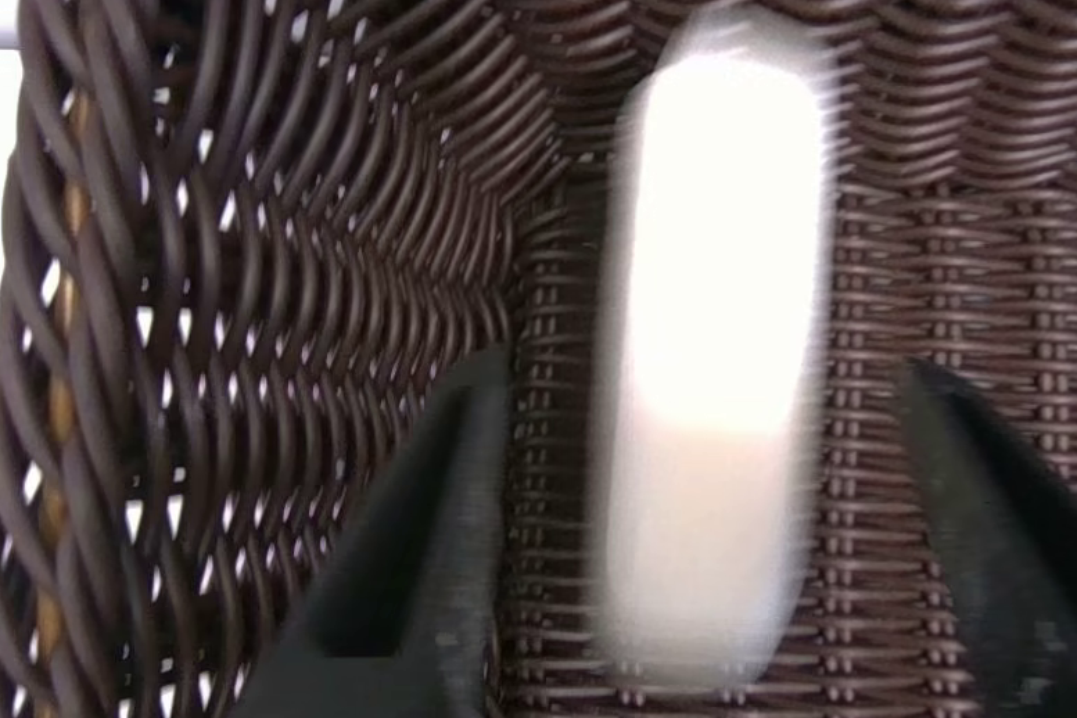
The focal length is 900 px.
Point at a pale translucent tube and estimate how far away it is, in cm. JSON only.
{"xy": [706, 634], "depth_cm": 17.0}
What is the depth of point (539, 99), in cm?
16.8
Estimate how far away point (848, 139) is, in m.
0.175
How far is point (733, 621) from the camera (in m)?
0.170
